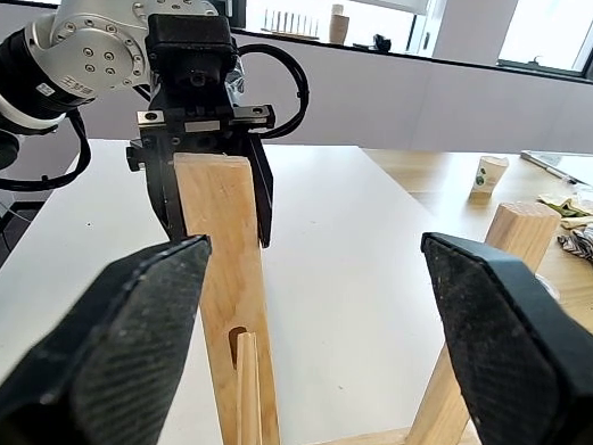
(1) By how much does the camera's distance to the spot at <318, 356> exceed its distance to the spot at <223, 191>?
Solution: 19.4 centimeters.
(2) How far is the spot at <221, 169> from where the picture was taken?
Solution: 16.1 centimeters.
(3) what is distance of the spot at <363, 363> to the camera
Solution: 34.9 centimeters.
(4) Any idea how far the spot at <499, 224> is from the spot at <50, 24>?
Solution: 32.0 centimeters.
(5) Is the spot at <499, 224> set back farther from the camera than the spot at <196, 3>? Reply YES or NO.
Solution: NO.
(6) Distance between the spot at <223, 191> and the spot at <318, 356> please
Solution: 25.4 centimeters.
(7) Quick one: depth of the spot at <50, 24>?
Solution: 25.5 centimeters.
